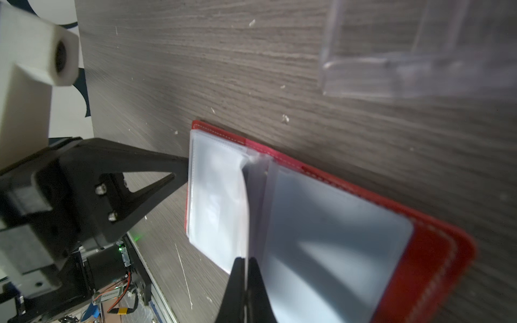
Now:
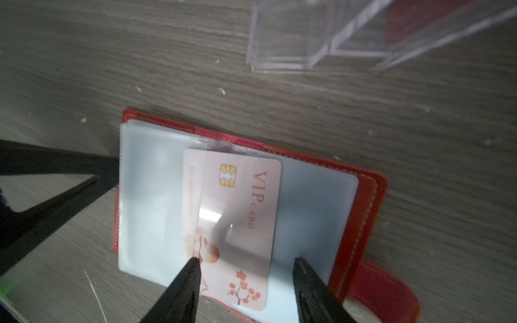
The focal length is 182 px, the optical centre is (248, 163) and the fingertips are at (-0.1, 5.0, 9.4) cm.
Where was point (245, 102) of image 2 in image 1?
[310, 131]
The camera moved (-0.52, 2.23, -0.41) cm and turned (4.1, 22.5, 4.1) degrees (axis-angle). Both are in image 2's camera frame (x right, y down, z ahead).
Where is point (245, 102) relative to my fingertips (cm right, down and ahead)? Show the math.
In image 1: (310, 131)
Lens distortion: small
Without the rotation = (310, 131) rotated by (-4.1, -22.5, -4.1) degrees = (234, 144)
Disparity in y = 144 - 102 = 42 px
Pixels from centre = 144 - 163 = -19 px
Depth = (focal length × move down - pixels from centre × move ahead) / disparity = (182 × 2.23 - (-19) × (-0.41)) / 42 = (405.86 - 7.79) / 42 = 398.07 / 42 = 9.5 cm
Right of the camera ≈ -0.1 cm
Down from the camera ≈ -3.0 cm
From the fingertips = (right, down, depth) - fingertips = (-0.1, -3.0, 9.5) - (-0.1, 5.0, 9.4) = (0.0, -8.0, 0.1) cm
Between the fingers? no
